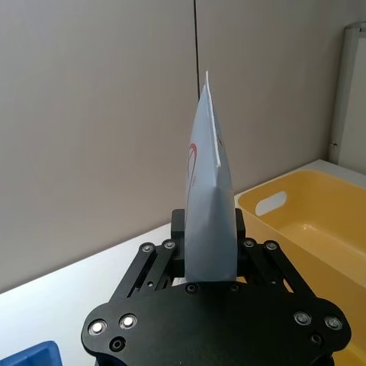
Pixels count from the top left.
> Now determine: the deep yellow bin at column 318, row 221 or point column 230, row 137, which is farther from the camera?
point column 230, row 137
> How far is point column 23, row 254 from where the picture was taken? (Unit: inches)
18.3 inches
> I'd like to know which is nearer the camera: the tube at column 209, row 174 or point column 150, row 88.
the tube at column 209, row 174
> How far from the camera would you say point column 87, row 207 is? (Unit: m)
0.504 metres
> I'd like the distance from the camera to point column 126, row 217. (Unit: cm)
56.9 centimetres
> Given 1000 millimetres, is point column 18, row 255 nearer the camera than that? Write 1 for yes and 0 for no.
1
